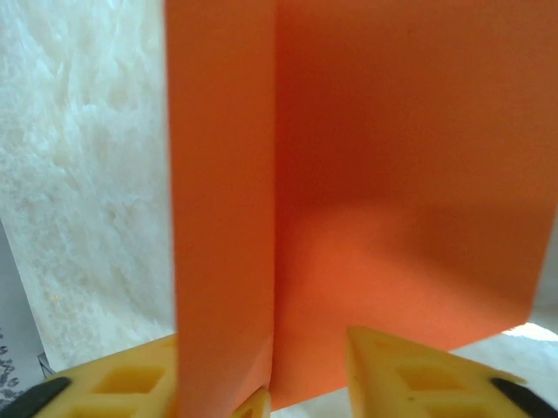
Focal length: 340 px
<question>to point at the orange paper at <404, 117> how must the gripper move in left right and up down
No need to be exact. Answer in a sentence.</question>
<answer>37 millimeters to the right and 53 millimeters up should do it.</answer>
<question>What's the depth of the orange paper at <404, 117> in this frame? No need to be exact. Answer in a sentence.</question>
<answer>It's about 103 millimeters away.</answer>
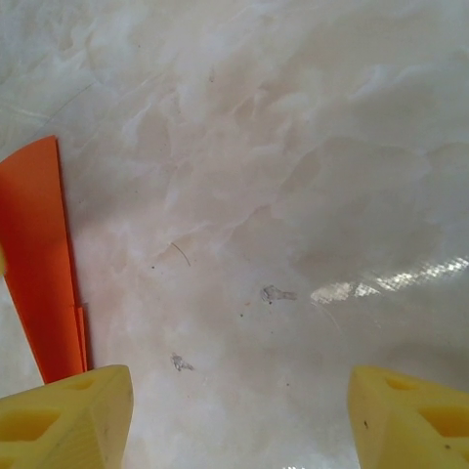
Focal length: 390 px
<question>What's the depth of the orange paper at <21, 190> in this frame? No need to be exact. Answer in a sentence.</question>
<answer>It's about 229 millimeters away.</answer>
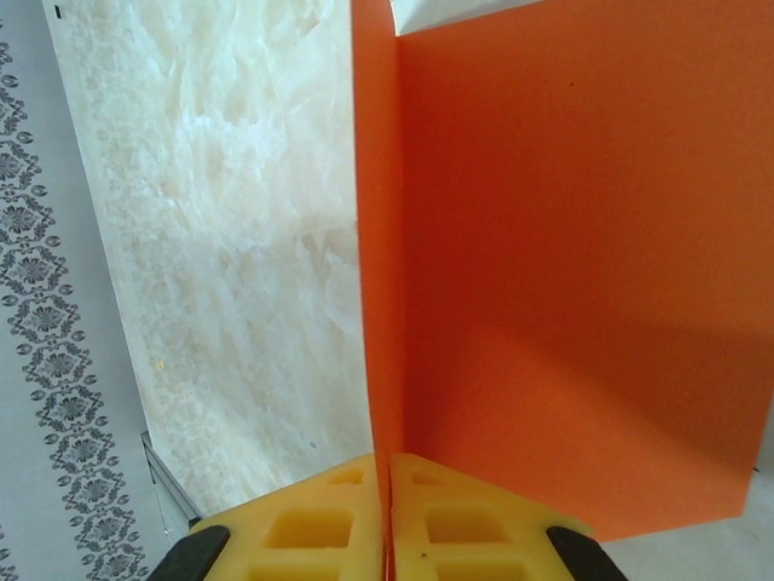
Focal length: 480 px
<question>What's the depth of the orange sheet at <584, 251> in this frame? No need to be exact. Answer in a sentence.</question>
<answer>It's about 100 millimeters away.</answer>
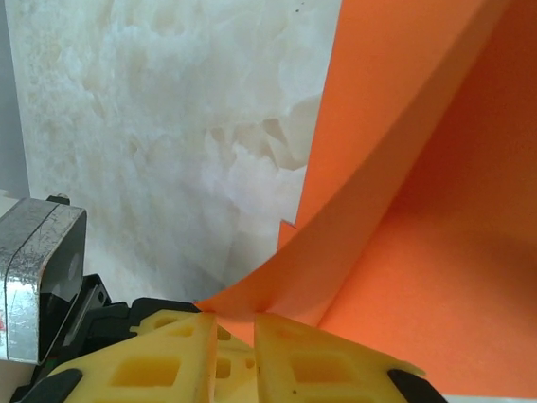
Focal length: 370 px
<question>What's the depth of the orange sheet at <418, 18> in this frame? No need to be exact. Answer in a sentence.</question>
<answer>It's about 97 millimeters away.</answer>
